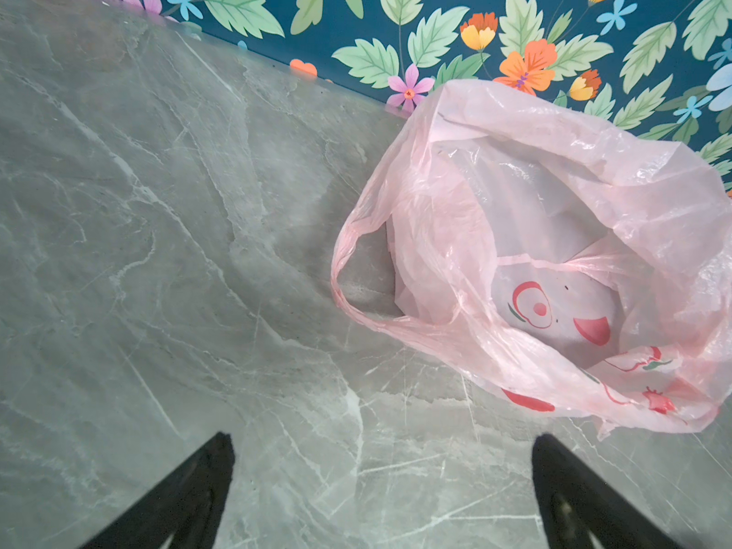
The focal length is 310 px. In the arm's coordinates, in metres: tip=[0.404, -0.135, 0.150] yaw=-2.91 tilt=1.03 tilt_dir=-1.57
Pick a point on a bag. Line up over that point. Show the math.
Bag: pixel (574, 287)
Going straight down, the gripper lands at: (312, 461)
Offset right in the picture ~ 0.294 m
Offset up in the picture ~ 0.170 m
Picture right, in the arm's axes = (cos(yaw), sin(yaw)) = (cos(-2.91), sin(-2.91)) = (-0.973, -0.230)
Picture up, in the arm's axes = (-sin(yaw), cos(yaw)) = (0.230, -0.973)
Move = offset right * picture right + offset up * picture up = 0.294 * (-0.973, -0.230) + 0.170 * (0.230, -0.973) = (-0.247, -0.233) m
Target = tip + move = (0.404, -0.135) + (-0.247, -0.233) = (0.157, -0.368) m
Length of the move = sqrt((-0.247)**2 + (-0.233)**2) = 0.340 m
Lined up before the move (within 0.02 m)? 0.340 >= 0.02, so no
